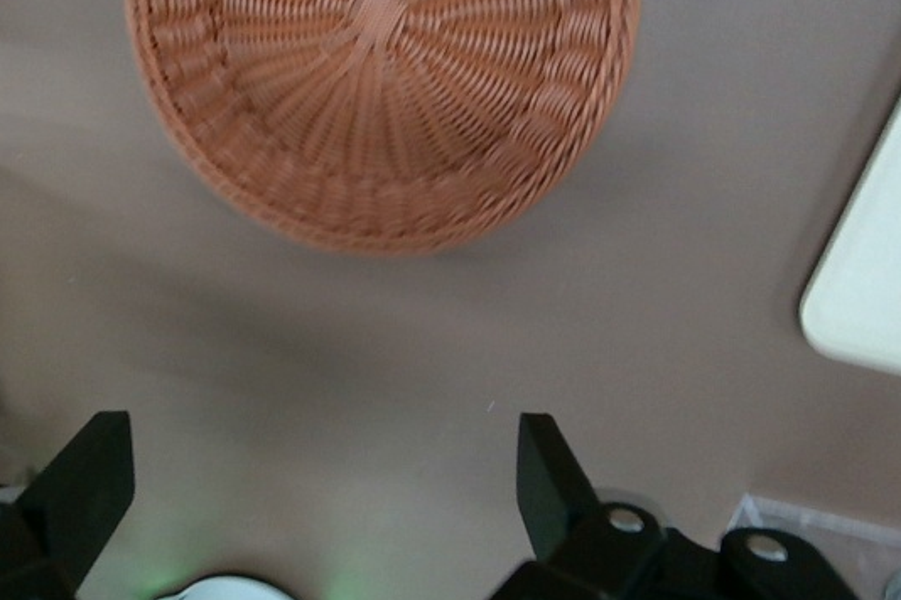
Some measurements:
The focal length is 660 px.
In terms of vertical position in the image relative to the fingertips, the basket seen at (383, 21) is further up.
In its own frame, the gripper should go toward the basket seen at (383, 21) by 1 in right and 5 in up.
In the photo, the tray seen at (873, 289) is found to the right of the gripper.
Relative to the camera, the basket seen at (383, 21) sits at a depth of 16 in.
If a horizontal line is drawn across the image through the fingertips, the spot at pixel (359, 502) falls below it.
